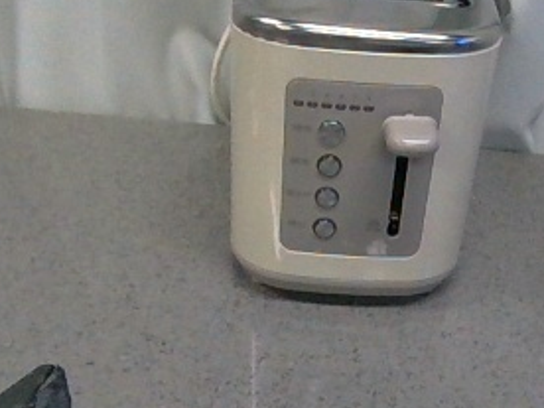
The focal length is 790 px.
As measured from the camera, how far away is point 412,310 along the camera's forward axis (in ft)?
1.658

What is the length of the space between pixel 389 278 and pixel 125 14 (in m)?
0.353

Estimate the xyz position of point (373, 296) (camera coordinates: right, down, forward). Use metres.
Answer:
(0.067, 0.062, 0.516)

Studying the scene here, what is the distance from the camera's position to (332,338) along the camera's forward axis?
1.572 ft

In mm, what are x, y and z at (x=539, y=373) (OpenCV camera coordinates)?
(159, 101, 455)

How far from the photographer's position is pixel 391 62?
416 millimetres

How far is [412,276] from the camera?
48.7 centimetres

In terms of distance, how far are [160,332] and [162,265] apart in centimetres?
7.2

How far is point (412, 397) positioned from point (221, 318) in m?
0.131

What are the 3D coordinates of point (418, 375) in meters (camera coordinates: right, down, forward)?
(0.086, 0.100, 0.450)

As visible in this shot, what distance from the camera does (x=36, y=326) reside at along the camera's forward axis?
1.586 ft

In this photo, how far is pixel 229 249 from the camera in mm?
561

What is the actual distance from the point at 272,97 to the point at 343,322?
0.498ft

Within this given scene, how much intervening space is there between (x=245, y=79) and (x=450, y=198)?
0.453ft

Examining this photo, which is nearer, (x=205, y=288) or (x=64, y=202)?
(x=205, y=288)

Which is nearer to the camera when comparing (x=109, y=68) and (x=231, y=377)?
(x=231, y=377)

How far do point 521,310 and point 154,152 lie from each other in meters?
0.341

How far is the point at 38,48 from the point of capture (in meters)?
0.721

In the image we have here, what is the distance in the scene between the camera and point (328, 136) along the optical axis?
0.436 metres

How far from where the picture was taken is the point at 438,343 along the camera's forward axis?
476mm

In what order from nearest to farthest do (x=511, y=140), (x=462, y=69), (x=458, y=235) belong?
(x=462, y=69) → (x=458, y=235) → (x=511, y=140)

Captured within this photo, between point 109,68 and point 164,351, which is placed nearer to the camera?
point 164,351

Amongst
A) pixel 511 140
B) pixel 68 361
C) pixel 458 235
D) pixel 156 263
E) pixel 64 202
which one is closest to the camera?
pixel 68 361
